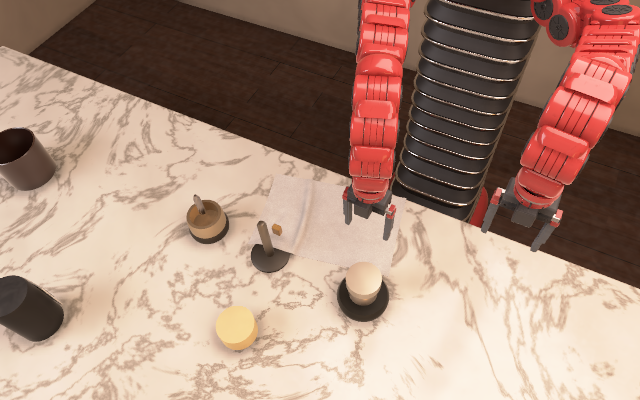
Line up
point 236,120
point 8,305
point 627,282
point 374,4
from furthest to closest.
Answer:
1. point 236,120
2. point 627,282
3. point 8,305
4. point 374,4

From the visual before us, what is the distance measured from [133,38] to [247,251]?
244.6 cm

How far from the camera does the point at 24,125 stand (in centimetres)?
178.8

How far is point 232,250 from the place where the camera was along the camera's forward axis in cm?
144.2

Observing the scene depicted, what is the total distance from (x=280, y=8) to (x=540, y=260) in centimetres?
235.9

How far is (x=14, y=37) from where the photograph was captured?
3.10 meters

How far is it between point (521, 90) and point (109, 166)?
2.17 meters

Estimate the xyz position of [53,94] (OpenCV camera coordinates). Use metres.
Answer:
(-1.038, -0.411, 1.875)

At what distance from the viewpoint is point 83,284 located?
140.5cm

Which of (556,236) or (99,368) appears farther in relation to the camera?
(556,236)

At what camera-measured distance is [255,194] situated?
155.3 cm

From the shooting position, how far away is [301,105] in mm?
2817

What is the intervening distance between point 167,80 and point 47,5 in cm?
105.8

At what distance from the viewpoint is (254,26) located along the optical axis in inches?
128.43

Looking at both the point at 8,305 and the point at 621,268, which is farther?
the point at 621,268

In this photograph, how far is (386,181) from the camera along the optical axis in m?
0.87

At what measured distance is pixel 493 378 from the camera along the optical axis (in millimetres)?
1197

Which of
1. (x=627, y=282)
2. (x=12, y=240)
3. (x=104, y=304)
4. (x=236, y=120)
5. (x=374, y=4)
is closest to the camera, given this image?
(x=374, y=4)

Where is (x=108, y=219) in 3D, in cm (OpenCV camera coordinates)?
(-67.2, 6.2, 153.0)

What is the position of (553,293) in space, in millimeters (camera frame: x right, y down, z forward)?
(636, 255, 1312)

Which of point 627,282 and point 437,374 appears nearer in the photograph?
point 437,374

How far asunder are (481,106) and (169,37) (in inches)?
94.97

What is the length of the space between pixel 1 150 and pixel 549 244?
2.24 meters
